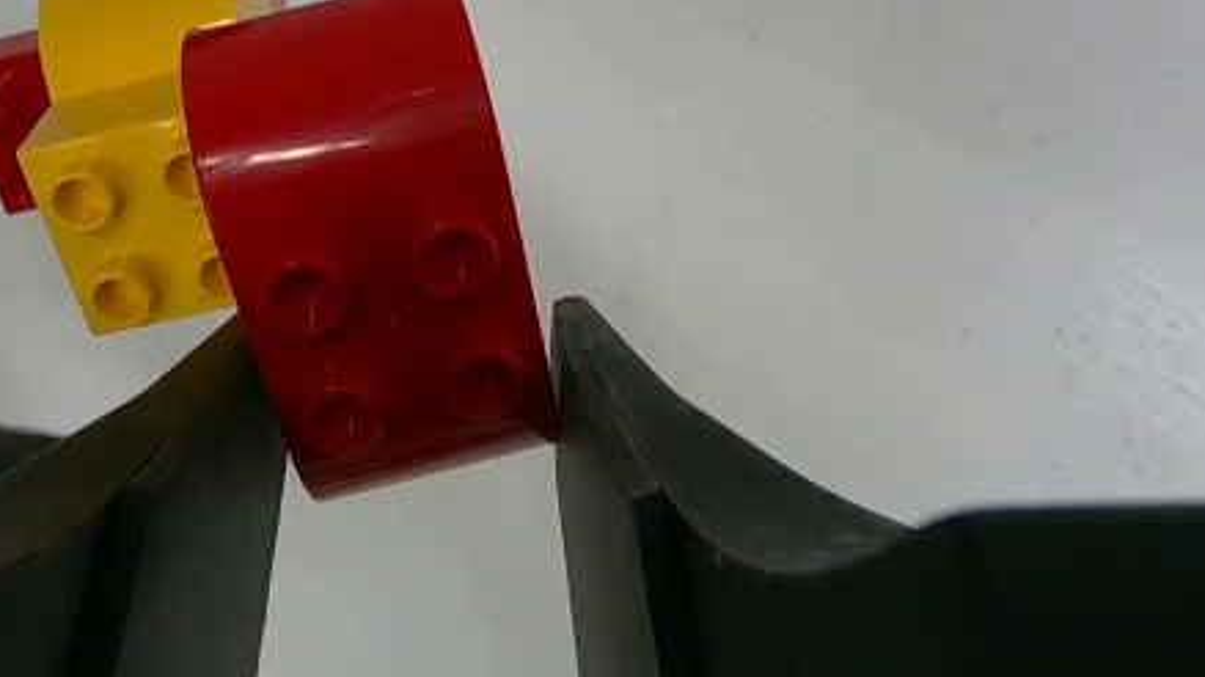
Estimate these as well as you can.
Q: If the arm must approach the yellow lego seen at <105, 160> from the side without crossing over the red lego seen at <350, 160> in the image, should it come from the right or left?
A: left
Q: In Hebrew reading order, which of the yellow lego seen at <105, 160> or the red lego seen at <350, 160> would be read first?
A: the red lego
